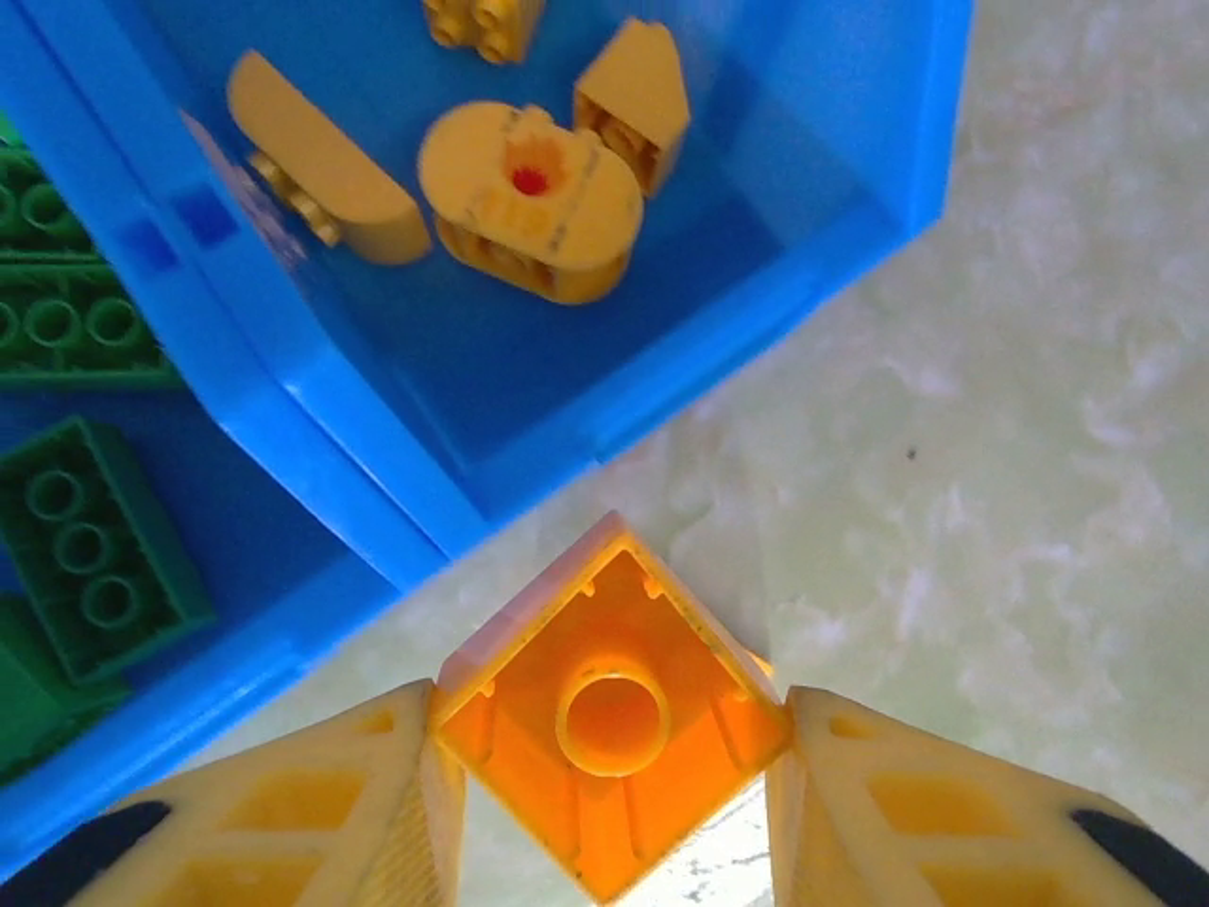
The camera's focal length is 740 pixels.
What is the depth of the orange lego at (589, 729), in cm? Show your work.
Actual size ≈ 3.1 cm
Edge pixels: (509, 806), (710, 614)
Size in the image = √((710 - 509)² + (806 - 614)²) = 278 px
Depth = focal length · actual size / size in the image = 740 · 3.1 / 278 = 8.3 cm
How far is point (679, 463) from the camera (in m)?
0.234
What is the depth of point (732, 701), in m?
0.085
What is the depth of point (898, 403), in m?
0.242
